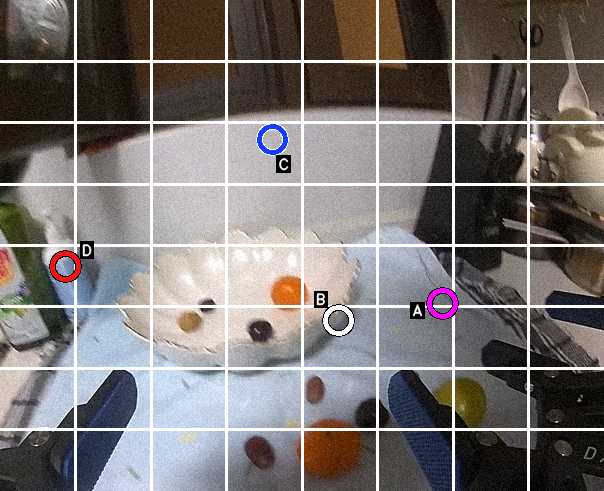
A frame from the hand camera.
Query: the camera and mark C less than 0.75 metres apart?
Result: Yep
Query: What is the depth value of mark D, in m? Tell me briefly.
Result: Looks like 0.359 metres.
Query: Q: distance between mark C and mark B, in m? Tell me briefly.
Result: 0.308 metres
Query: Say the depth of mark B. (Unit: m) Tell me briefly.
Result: Close to 0.309 metres.
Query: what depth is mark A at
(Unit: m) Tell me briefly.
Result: Mark A sits about 0.387 metres away.
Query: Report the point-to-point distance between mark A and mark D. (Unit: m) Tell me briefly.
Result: Somewhere around 0.528 metres.
